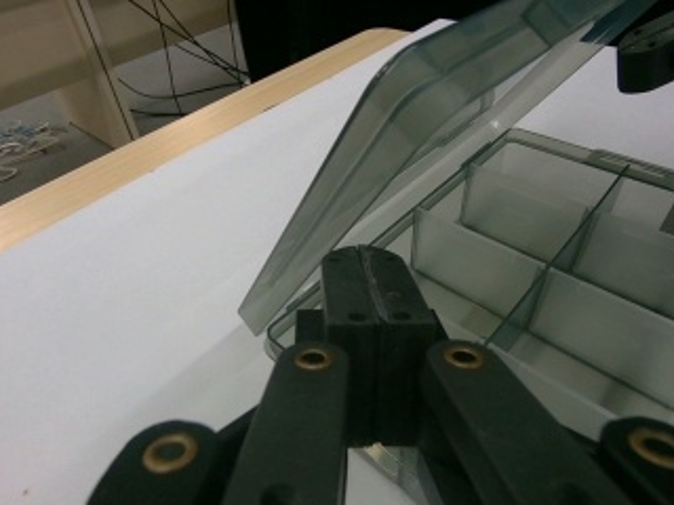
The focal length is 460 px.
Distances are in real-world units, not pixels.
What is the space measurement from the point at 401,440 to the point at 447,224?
14.0 centimetres

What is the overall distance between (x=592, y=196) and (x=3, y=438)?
0.299 m

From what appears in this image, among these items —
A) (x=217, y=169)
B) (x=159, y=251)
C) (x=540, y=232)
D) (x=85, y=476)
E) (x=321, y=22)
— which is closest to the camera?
(x=85, y=476)

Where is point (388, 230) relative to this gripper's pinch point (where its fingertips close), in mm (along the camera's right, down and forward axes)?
(17, -17, 99)

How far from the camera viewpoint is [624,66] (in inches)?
8.08

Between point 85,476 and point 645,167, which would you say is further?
point 645,167

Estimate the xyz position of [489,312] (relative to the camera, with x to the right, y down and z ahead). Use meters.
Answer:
(0.073, 0.029, 0.222)

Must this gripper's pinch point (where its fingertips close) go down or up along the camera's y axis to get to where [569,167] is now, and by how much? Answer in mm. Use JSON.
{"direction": "up", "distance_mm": 52}

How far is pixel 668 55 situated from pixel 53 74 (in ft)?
5.286

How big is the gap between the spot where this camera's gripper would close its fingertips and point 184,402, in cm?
12.4

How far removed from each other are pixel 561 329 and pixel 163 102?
6.740 ft

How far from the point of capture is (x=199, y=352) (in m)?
0.214

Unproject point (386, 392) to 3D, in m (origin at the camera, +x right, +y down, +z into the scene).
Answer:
(0.009, 0.024, 0.080)

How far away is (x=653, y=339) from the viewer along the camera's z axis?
17.0 cm

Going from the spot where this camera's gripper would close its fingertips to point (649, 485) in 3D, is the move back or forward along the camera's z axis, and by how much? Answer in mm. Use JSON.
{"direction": "back", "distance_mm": 61}

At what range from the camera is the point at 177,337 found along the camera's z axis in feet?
0.725

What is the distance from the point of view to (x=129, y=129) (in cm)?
159.6

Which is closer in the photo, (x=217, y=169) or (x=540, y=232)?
(x=540, y=232)

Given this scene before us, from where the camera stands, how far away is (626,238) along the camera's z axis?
0.205 metres

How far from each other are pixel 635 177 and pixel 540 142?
0.050m

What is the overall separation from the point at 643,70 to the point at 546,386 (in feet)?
0.490

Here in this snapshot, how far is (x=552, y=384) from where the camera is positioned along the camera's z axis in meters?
0.140

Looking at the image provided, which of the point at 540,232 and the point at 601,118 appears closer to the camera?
the point at 540,232

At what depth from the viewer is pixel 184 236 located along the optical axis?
277 millimetres

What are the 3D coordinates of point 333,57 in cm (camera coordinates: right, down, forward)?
(-0.4, -22.7, 52.9)

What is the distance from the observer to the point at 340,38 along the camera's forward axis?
121.0 centimetres

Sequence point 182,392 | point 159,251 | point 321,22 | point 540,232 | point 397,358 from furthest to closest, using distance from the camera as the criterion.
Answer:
point 321,22 > point 159,251 > point 540,232 > point 182,392 > point 397,358
